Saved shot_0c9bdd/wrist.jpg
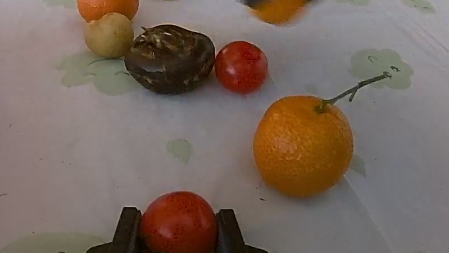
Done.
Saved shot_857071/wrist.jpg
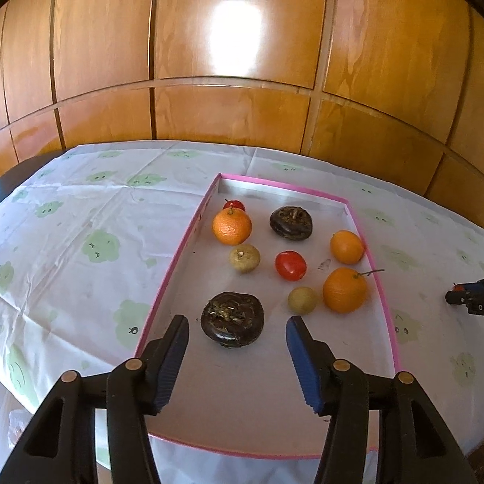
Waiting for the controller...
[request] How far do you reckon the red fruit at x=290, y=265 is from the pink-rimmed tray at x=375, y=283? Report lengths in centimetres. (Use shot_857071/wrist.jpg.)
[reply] 8.9cm.
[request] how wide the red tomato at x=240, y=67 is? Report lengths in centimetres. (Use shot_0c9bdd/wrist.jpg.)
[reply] 2.8cm.
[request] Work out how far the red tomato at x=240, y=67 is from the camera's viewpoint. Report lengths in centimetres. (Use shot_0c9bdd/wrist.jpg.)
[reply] 16.7cm.
